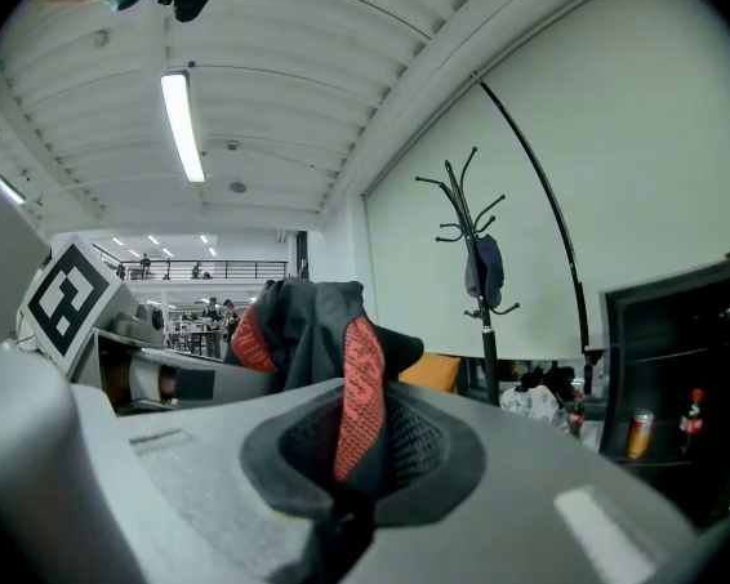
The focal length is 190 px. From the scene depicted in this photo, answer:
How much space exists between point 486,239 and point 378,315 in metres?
1.554

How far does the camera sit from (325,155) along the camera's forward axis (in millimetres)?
1942

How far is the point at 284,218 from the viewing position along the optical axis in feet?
9.659

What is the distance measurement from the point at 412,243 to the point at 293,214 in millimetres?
2289

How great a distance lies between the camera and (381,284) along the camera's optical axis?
2.045 meters

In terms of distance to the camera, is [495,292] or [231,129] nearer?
[495,292]

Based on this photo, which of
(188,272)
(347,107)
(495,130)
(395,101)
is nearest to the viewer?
(495,130)

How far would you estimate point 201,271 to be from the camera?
5.035 meters

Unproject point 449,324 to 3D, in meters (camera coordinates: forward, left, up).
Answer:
(1.268, -0.579, -0.226)

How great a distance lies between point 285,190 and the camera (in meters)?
2.441

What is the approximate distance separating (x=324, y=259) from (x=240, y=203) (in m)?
1.603

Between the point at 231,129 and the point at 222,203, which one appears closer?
the point at 231,129

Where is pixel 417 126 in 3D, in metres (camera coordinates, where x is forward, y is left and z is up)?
(1.327, -0.446, 1.420)

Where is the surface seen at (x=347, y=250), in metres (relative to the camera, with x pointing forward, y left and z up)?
(2.274, 0.208, 0.490)

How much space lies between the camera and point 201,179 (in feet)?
4.758

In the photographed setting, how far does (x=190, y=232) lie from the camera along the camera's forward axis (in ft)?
8.481

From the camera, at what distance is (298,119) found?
1406 mm

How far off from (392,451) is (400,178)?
1.994m

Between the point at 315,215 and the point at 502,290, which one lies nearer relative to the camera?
the point at 502,290

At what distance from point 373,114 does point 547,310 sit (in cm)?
210.2

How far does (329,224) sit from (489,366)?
9.206 feet

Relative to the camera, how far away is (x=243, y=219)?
2660 mm

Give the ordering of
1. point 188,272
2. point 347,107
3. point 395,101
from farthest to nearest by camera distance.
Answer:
point 188,272 > point 347,107 > point 395,101
